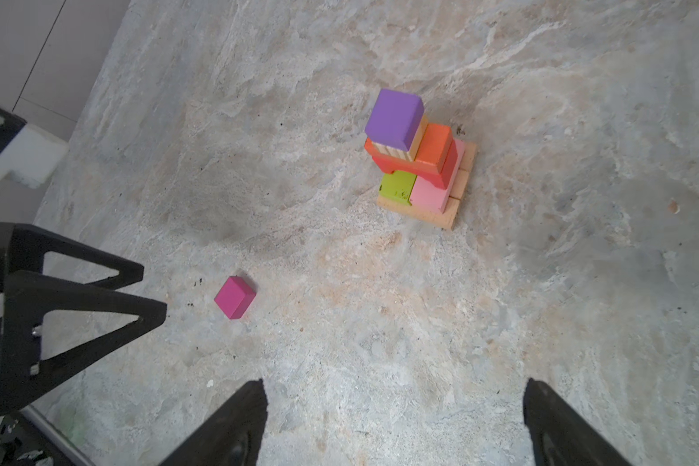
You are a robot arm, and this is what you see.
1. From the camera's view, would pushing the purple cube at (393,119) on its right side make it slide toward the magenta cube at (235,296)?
Yes.
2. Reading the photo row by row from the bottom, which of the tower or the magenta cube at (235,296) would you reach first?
The magenta cube.
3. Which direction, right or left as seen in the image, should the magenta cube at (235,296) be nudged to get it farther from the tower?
Left.
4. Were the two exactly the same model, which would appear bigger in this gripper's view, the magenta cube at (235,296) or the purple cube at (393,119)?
The purple cube.
